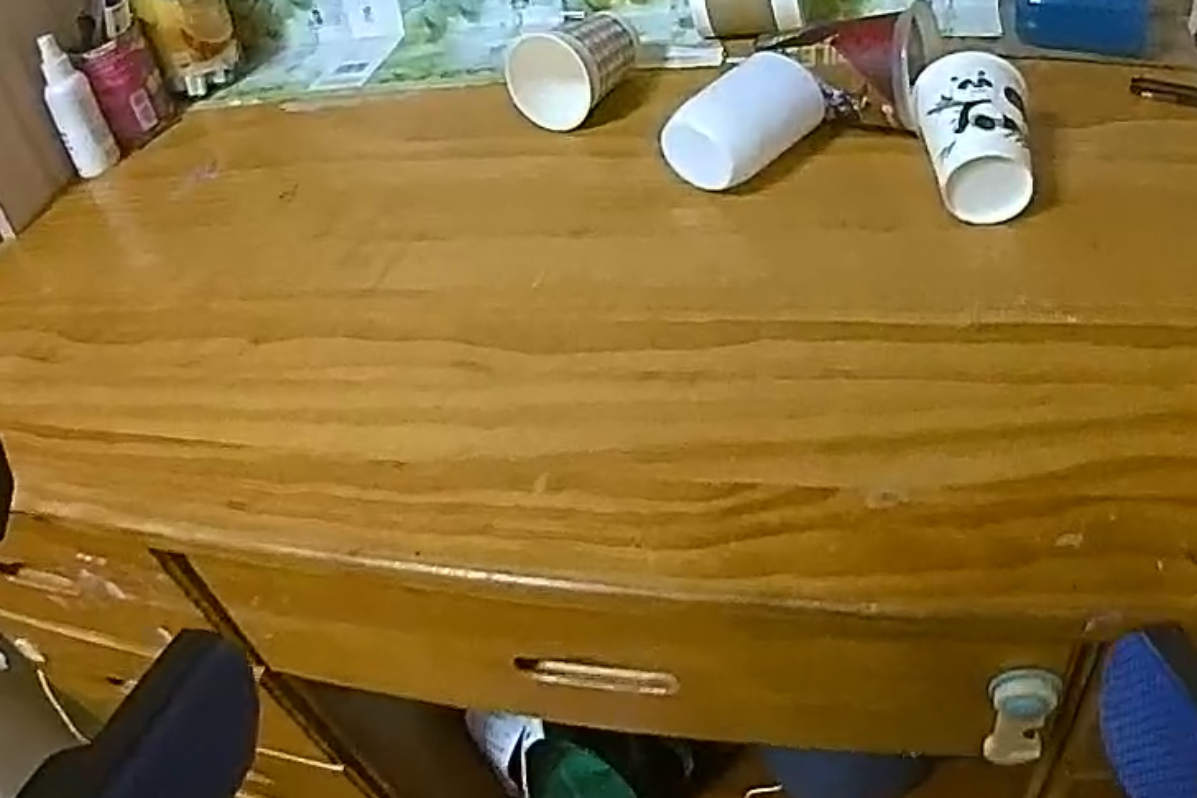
Between the dark red cup @ (875, 53) and the image centre, which has the larger pixel x-coordinate, the centre or the object? The object
Hit the panda-print cup @ (977, 140) sideways toward the nearest side edge of the frame. Which way is that, left or right? Right
If the arm must stay on the far side of the patterned sleeve @ (566, 69) from the panda-print cup @ (977, 140), which side of the patterned sleeve @ (566, 69) should it be on, left or right? Left
Claim one: the dark red cup @ (875, 53) sits left of the patterned sleeve @ (566, 69). Claim two: the dark red cup @ (875, 53) sits right of the patterned sleeve @ (566, 69). Which claim is false, the first claim or the second claim? The first claim
